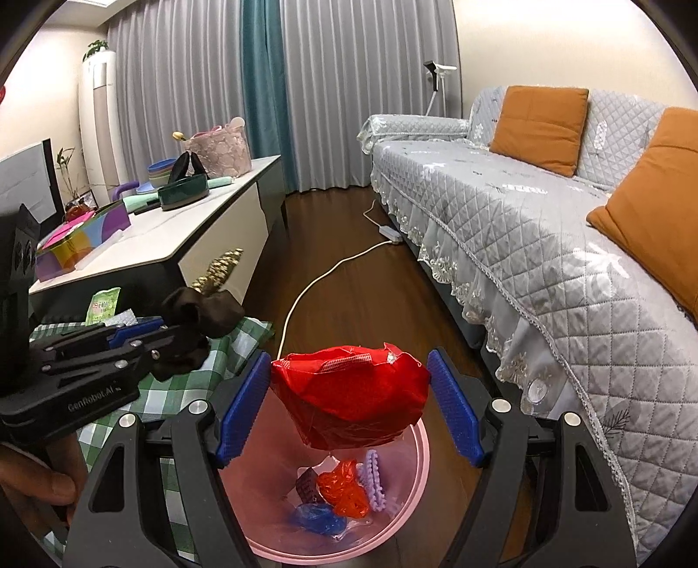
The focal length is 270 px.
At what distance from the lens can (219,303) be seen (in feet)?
0.539

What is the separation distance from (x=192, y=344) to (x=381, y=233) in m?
1.201

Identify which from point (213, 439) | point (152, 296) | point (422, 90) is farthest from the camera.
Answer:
point (422, 90)

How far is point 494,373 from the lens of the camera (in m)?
0.503

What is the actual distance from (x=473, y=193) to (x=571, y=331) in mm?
347

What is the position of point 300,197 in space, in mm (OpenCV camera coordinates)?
(-377, -702, 2009)

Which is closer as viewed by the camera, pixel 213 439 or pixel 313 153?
pixel 213 439

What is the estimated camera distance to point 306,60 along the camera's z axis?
1486 mm

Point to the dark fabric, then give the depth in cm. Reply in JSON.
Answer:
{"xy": [196, 315], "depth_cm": 15.1}

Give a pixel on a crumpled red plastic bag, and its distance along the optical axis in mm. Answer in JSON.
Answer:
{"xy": [349, 389], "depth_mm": 109}

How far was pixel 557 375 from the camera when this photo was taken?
27.8cm

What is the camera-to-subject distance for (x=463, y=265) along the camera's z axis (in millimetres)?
560

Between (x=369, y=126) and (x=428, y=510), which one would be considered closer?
(x=428, y=510)

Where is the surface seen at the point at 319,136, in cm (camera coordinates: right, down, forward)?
(-23.3, -118.6, 186.5)

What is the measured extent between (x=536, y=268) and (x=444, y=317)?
462 millimetres

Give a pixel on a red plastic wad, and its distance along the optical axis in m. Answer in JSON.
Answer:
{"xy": [345, 485], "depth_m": 0.352}

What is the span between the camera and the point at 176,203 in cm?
54.3

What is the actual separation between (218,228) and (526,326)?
0.591 metres

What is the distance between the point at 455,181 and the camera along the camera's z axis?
0.556 m

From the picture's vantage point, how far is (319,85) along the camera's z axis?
1624 millimetres
